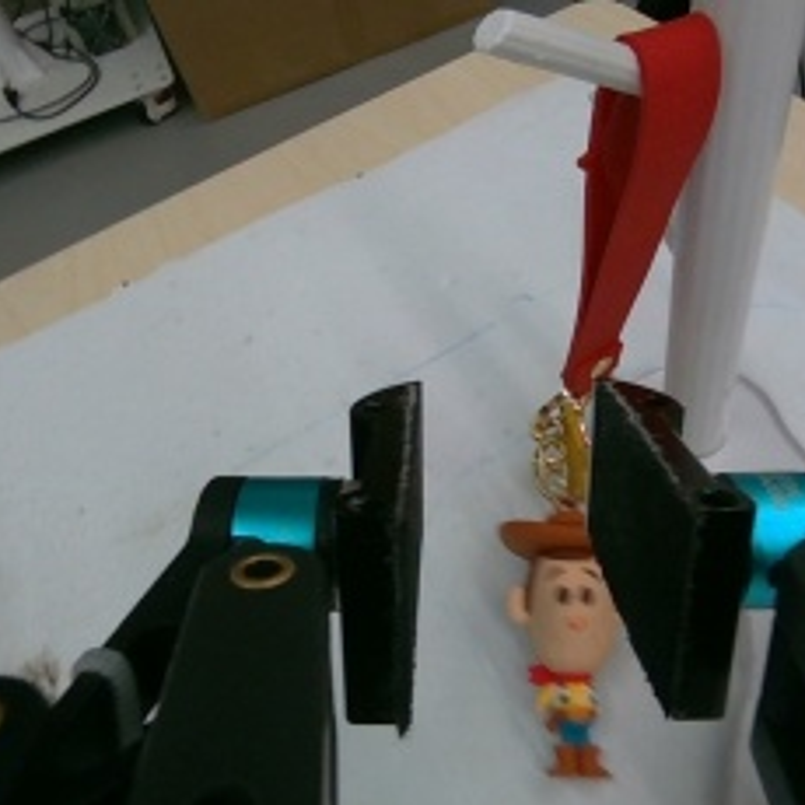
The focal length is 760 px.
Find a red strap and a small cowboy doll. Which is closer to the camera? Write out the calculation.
Red strap: at (649, 131), depth ~ 14.3 cm
Small cowboy doll: at (561, 607), depth ~ 20.5 cm
Comparison: 14.3 < 20.5
Closer to the camera: red strap
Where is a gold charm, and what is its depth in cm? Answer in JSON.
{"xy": [561, 442], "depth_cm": 24.7}
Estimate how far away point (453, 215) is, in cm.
35.1
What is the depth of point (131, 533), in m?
0.278
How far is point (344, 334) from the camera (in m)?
0.318
